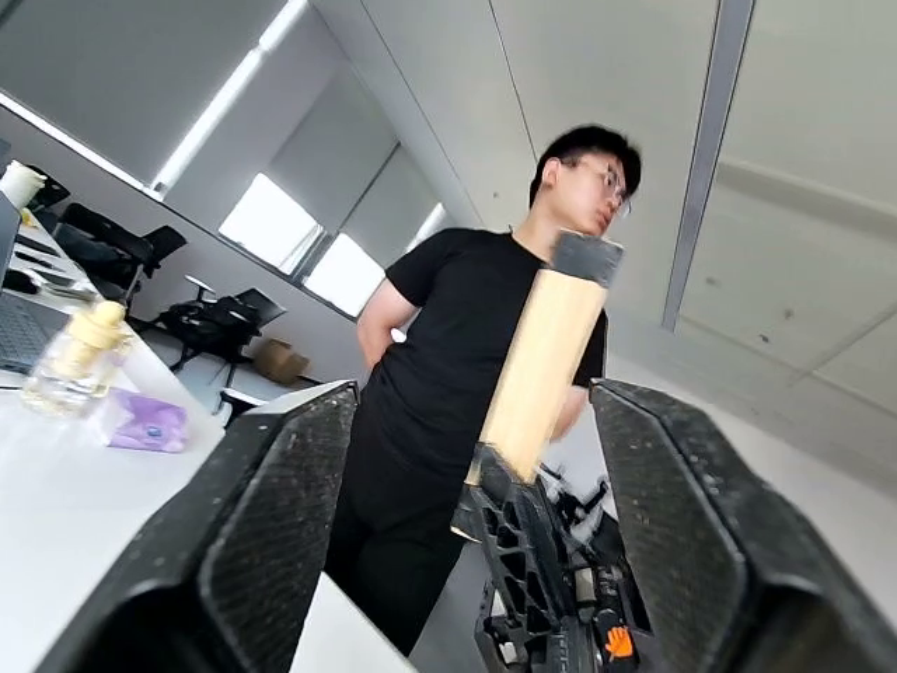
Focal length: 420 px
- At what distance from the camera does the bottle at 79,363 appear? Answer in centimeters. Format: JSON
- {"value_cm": 63.0}
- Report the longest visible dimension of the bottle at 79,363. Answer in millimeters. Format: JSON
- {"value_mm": 183}
